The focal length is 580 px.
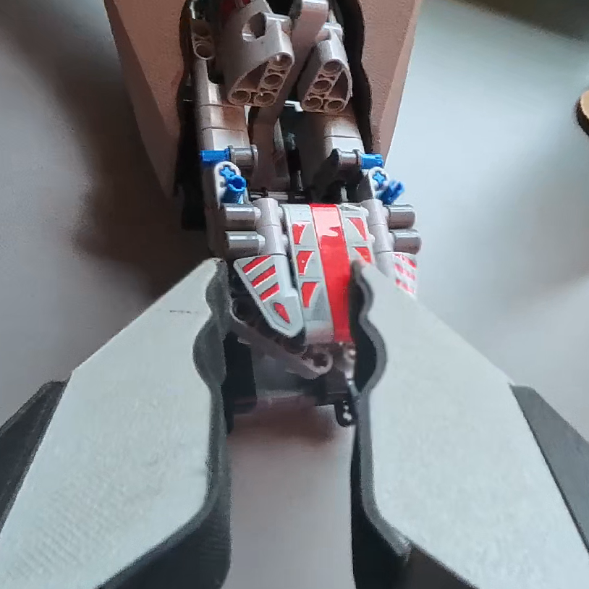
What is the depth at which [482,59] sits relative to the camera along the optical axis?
33.6cm

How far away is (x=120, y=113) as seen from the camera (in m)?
0.24

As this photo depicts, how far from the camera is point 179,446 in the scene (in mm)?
81

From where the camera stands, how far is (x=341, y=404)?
19.7 cm

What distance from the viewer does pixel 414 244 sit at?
0.562 feet

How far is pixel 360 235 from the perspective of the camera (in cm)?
16.4

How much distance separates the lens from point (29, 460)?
0.258 feet

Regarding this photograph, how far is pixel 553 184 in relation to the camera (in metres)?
0.31

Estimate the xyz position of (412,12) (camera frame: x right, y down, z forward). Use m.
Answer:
(0.036, -0.086, 0.186)

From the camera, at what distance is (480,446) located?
82 mm
